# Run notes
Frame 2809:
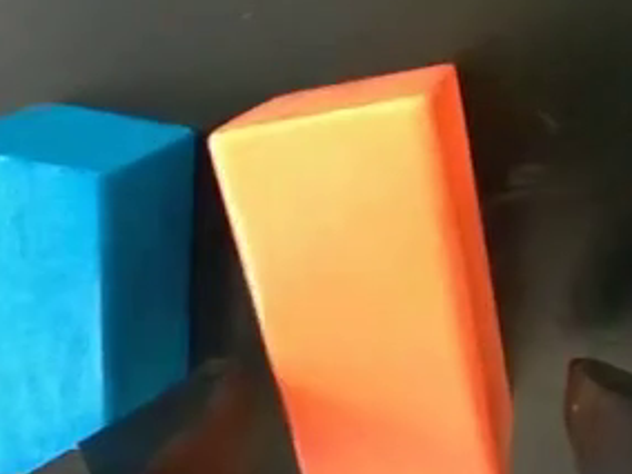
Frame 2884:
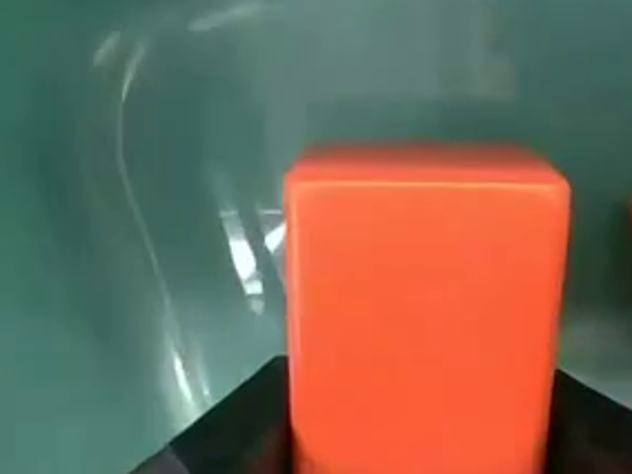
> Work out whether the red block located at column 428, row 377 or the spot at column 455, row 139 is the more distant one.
the spot at column 455, row 139
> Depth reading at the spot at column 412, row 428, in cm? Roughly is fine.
8 cm
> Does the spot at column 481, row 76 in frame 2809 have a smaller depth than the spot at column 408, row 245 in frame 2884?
no
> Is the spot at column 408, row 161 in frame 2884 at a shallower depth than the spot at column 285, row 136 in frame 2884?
yes
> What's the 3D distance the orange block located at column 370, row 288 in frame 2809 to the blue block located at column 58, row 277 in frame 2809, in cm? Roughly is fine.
4 cm
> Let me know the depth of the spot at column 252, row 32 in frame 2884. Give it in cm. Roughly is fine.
12 cm
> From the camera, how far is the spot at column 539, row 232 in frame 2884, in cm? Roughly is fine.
7 cm
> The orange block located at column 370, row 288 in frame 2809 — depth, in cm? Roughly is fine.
8 cm
